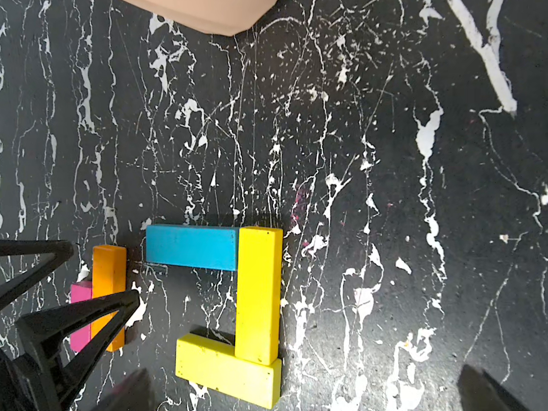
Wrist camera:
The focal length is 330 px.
please estimate depth for the magenta-pink block at (77, 288)
Roughly is fine.
It's about 0.31 m away.
depth from camera for the orange block at (109, 256)
Roughly is fine.
It's about 0.30 m away.
What distance lies between the yellow block at (211, 366) and the tips of the gripper? Roughly is fine.
Around 0.19 m, I'd say.
